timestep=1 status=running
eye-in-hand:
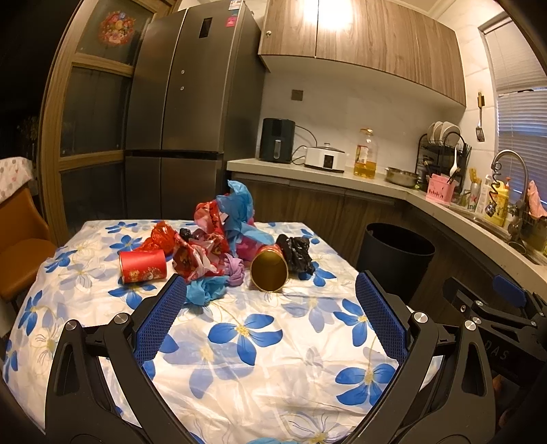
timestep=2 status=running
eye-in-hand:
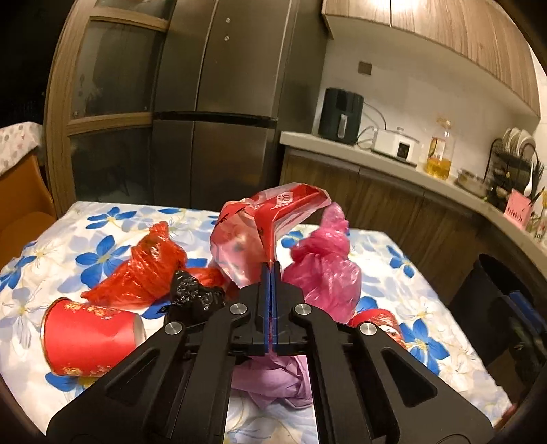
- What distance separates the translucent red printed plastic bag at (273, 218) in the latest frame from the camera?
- ~136 mm
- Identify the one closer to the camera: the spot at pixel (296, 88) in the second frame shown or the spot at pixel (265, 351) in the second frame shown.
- The spot at pixel (265, 351) in the second frame shown
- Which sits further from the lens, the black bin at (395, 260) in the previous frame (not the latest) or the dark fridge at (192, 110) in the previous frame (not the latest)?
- The dark fridge
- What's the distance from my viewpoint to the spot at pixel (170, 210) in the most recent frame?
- ~383 mm
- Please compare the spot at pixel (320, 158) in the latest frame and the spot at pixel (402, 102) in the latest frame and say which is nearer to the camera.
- The spot at pixel (320, 158) in the latest frame
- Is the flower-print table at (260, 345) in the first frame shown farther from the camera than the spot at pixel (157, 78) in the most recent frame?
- No
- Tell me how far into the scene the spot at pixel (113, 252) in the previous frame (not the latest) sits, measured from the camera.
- ~363 mm
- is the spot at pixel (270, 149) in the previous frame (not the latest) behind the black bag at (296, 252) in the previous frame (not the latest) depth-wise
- Yes
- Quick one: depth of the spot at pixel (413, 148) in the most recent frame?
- ~816 mm
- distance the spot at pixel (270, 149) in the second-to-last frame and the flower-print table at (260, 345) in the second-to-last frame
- ~1218 mm
